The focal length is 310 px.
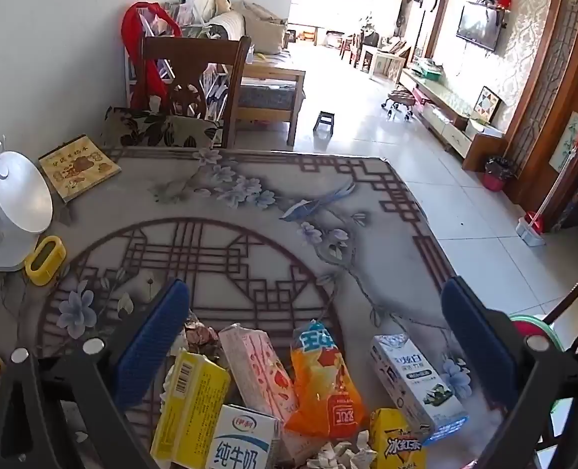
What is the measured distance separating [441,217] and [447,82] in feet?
7.33

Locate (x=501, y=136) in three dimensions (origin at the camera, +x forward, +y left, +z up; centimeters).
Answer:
(215.8, -188.9, 82.0)

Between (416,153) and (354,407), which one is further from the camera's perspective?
(416,153)

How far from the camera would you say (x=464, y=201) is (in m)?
2.02

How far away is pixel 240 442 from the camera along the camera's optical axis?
8.46 inches

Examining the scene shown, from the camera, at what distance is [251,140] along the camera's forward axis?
2217 mm

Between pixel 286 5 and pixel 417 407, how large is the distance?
3.81 m

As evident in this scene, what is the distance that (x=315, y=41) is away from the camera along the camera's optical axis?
15.294 ft

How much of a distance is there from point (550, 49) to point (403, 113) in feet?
6.12

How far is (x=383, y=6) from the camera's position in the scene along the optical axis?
12.672 feet

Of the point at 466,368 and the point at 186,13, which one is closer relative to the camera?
the point at 466,368

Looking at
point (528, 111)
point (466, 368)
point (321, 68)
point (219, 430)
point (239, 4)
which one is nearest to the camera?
point (219, 430)

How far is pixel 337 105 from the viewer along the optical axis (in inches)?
119.19

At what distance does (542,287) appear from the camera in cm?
144.4

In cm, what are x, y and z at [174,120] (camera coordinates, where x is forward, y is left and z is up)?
(79.4, 33.5, 31.5)

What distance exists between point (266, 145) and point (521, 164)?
6.998ft

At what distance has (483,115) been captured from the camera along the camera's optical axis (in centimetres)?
241.0
